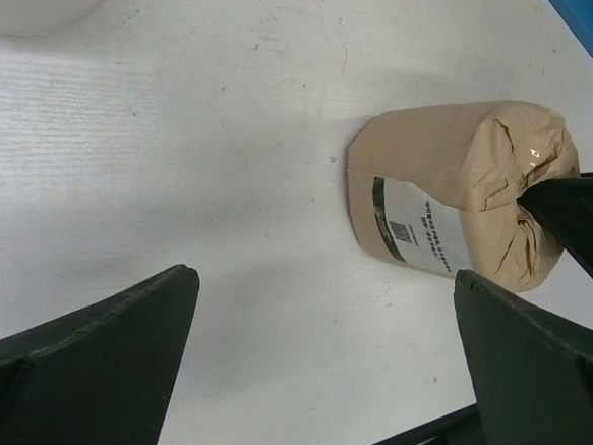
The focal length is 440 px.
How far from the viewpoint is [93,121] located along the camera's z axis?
0.775 feet

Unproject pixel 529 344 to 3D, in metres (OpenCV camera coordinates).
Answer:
(0.048, 0.025, 0.086)

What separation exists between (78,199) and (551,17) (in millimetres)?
438

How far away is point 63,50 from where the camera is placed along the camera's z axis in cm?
22.8

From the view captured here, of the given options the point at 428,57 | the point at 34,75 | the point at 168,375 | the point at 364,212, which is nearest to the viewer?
the point at 168,375

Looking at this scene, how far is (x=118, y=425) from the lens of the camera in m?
0.103

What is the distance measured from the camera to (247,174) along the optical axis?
27.7 centimetres

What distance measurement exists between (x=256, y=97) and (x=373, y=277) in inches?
6.06

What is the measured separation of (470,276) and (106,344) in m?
0.099

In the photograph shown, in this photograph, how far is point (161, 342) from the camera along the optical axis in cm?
12.5

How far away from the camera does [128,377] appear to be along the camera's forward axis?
0.352ft

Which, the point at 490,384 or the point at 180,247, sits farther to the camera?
the point at 180,247

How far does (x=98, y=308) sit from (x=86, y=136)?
0.155 metres

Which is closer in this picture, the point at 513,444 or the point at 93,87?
the point at 513,444

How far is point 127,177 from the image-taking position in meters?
0.246

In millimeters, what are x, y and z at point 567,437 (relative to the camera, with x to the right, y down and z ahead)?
(47, 37, 71)

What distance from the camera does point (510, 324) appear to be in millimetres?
96

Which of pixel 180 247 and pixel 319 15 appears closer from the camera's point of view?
pixel 180 247

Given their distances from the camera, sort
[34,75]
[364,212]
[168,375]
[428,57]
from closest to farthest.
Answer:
[168,375]
[34,75]
[364,212]
[428,57]

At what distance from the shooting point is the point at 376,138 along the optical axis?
0.276 meters

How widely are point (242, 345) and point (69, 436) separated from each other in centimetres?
20.3

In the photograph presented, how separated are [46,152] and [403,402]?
30.6 centimetres

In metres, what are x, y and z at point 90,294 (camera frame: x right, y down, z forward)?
(-0.108, 0.038, 0.242)
